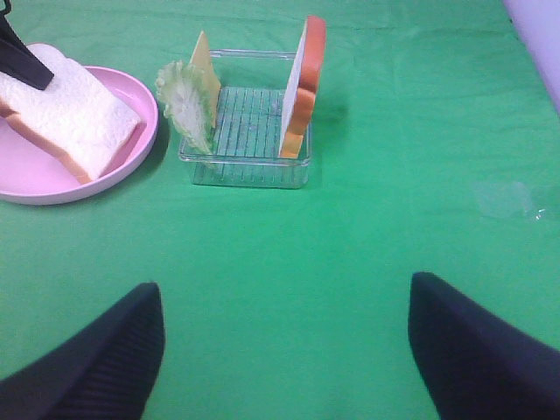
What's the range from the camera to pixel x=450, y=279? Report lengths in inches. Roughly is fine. 16 inches
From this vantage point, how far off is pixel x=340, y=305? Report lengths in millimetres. 380 millimetres
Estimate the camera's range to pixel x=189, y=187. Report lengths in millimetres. 463 millimetres
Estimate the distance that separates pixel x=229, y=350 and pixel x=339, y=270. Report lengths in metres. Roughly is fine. 0.12 metres
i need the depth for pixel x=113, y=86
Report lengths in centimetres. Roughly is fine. 54 centimetres
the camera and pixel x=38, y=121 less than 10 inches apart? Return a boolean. False
